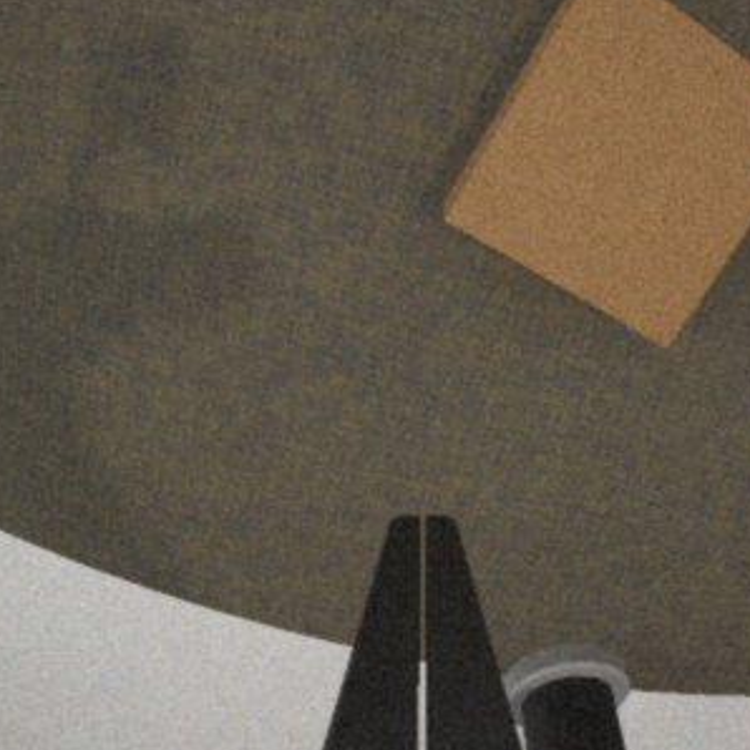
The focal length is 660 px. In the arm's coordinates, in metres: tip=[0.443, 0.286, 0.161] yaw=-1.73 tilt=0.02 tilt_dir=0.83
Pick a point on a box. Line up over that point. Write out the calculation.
Box: at (627, 154)
Where the gripper would land: (431, 217)
Gap right in the image ~ 0.080 m
Gap up in the image ~ 0.035 m
Image right, in the arm's axes = (cos(yaw), sin(yaw)) = (cos(-1.73), sin(-1.73)) = (-0.159, -0.987)
Image up, in the arm's axes = (-sin(yaw), cos(yaw)) = (0.987, -0.159)
Move = gap right * image right + gap up * image up = 0.080 * (-0.159, -0.987) + 0.035 * (0.987, -0.159) = (0.022, -0.085) m
New position = tip + move = (0.443, 0.286) + (0.022, -0.085) = (0.465, 0.201) m
Distance to move = sqrt(0.022**2 + (-0.085)**2) = 0.088 m
Lined up already (within 0.02 m)? 0.088 >= 0.02, so no
